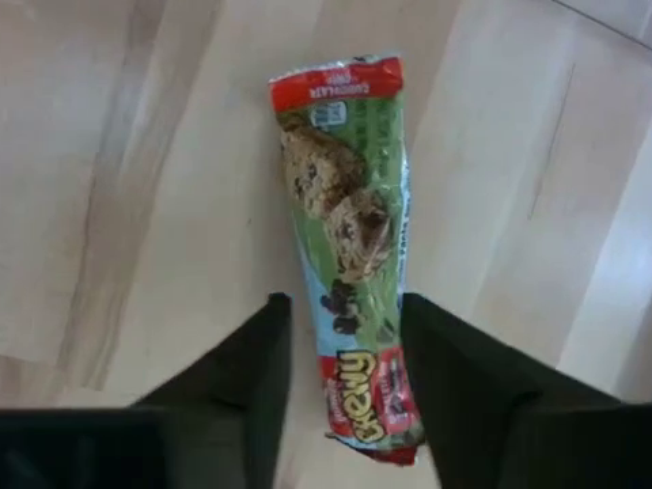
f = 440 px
Prompt: distance from camera to point <154, 329>? Round it. Don't use digits.
Response: Six inches

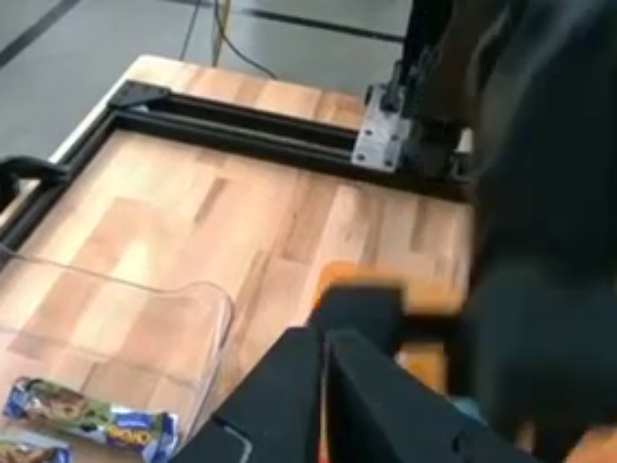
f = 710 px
Prompt: distance from camera to point <607, 128>? Round it. Don't use digits.
Response: Eight inches

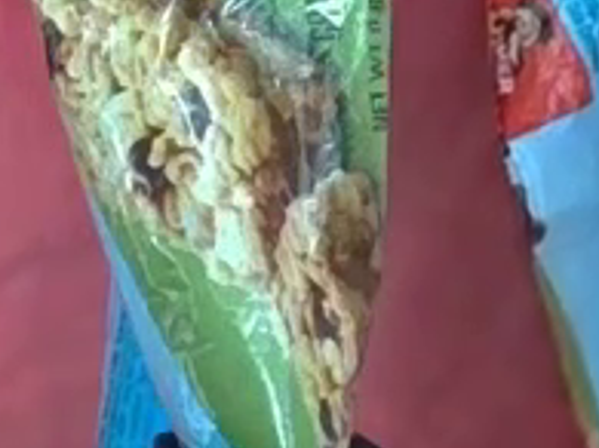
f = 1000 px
Prompt: distance from camera to point <213, 415>? Round it. Don't use digits.
Response: Three inches

